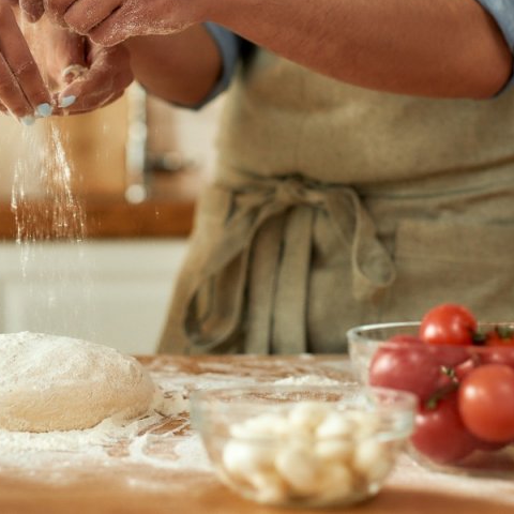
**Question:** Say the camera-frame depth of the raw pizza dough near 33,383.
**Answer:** approximately 1.36 m

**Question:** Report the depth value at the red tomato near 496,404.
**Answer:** approximately 1.14 m

